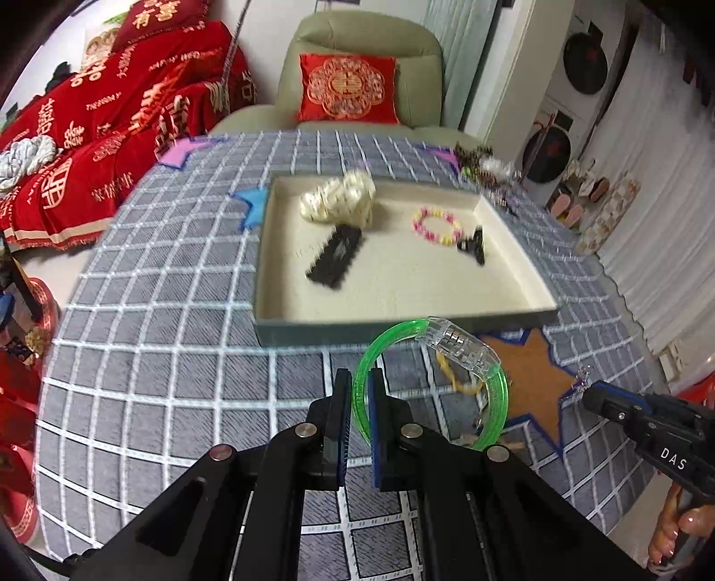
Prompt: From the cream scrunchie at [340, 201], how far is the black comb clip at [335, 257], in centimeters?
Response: It comes to 5 centimeters.

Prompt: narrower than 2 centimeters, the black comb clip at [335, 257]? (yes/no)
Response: no

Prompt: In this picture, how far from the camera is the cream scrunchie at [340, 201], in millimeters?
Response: 247 millimeters.

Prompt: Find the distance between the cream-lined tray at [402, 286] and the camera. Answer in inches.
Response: The camera is 10 inches from the cream-lined tray at [402, 286].

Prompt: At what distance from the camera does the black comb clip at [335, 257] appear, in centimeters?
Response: 25 centimeters from the camera.

